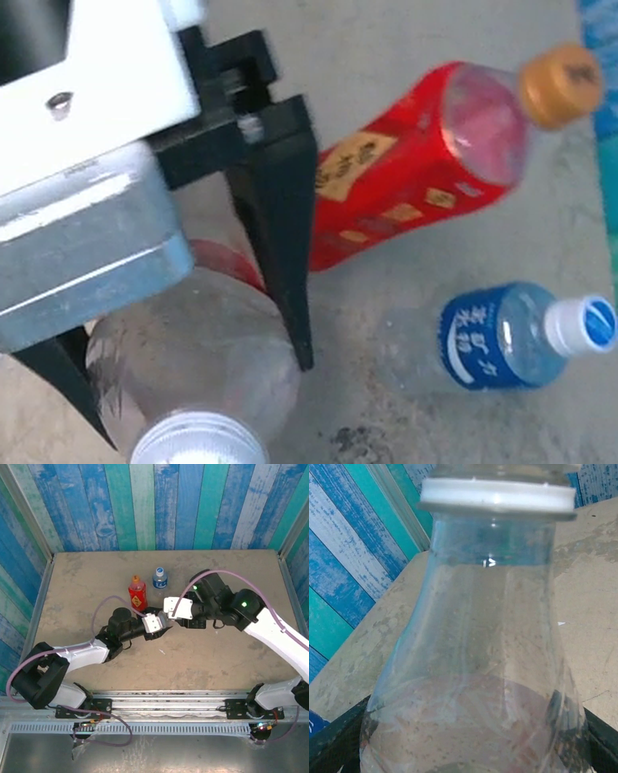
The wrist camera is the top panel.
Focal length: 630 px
How wide do my fingers need to spread to hold the orange cap seen at (559, 87)?
[1] 3.3 cm
[2] 5.4 cm
1
what's the real distance the red-and-yellow bottle seen at (400, 169) to the orange cap seen at (559, 87)
[1] 7.7 cm
[2] 3.8 cm
1
Of the blue-label bottle seen at (500, 335) and the orange cap seen at (559, 87), which one is farther from the camera?
[1] the blue-label bottle
[2] the orange cap
1
Please tell me the depth of the red-and-yellow bottle seen at (400, 169) as seen from the camera.
[1] 29.8 cm
[2] 54.4 cm
[3] 16.4 cm
1
